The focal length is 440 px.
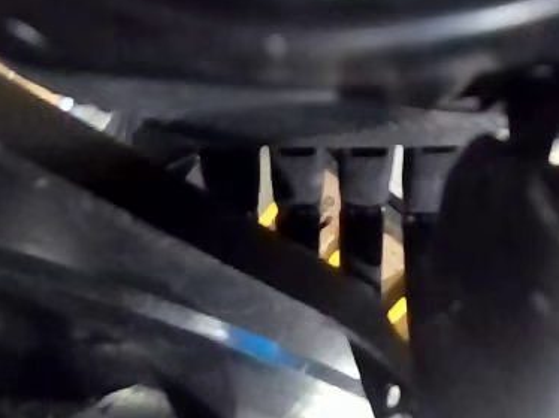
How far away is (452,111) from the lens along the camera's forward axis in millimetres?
55

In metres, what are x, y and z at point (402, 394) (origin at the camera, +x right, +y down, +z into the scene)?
(0.025, 0.038, 0.088)

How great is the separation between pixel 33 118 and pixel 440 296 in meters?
0.073

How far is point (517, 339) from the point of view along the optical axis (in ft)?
0.144

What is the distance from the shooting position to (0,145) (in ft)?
0.246

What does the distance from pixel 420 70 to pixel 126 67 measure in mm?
34

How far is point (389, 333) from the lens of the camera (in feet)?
0.303

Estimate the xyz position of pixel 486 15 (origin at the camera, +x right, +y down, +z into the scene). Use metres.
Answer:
(0.021, -0.020, 0.044)

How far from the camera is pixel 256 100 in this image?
0.187 ft

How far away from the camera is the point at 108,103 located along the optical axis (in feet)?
0.210

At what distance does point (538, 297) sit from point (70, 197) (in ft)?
0.264

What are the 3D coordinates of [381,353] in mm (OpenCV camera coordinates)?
(21, 30, 89)

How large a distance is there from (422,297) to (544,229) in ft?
0.075

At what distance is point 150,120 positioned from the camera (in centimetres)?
6.8

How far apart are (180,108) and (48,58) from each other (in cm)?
1.6

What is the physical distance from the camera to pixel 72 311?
11.0 centimetres

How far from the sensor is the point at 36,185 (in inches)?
3.70

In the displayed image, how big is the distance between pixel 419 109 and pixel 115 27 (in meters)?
0.037
